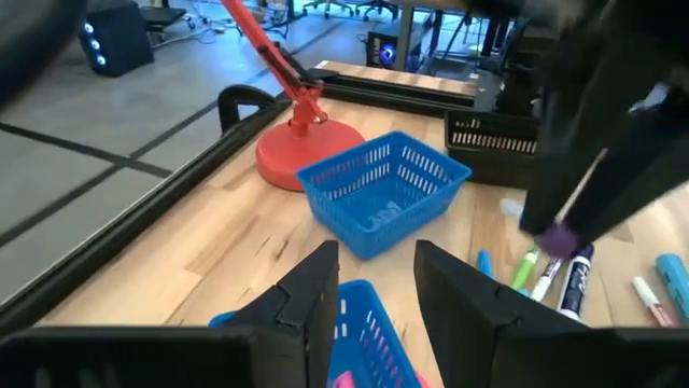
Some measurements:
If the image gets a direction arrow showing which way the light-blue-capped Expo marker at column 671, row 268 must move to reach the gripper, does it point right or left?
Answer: left
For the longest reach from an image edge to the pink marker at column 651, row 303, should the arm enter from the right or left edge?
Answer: left
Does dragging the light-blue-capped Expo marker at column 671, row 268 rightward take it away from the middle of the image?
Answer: yes
